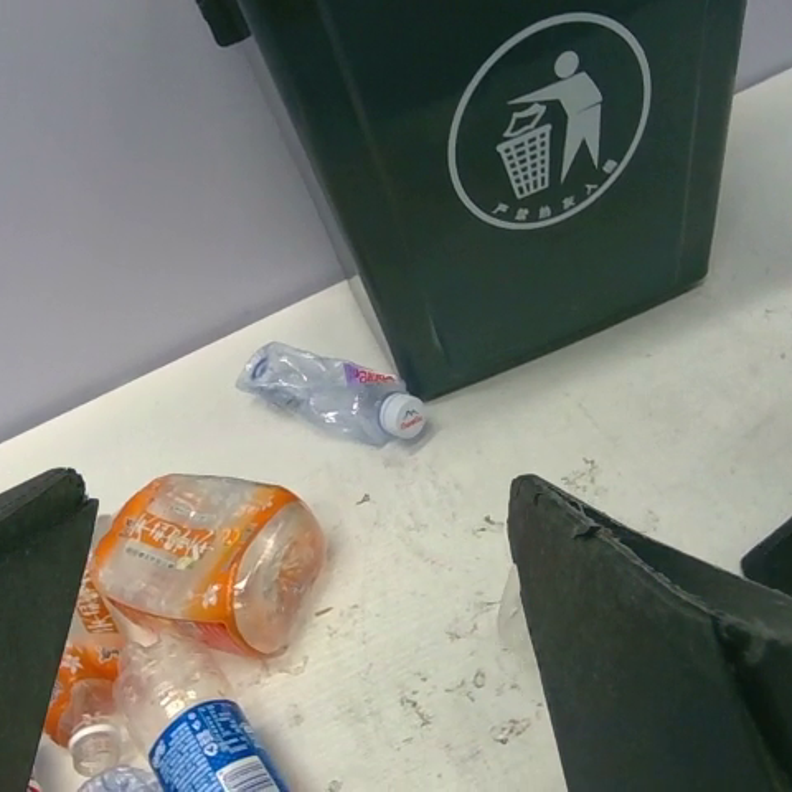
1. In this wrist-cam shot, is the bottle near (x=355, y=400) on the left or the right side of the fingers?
Right.
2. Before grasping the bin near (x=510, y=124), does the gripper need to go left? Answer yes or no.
No.
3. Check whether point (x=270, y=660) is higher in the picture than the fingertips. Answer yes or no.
No.
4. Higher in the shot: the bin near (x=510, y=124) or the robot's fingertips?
The bin near (x=510, y=124).
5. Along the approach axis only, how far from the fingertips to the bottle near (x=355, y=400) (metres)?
0.273 m.
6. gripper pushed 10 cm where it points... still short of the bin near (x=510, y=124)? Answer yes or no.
Yes.
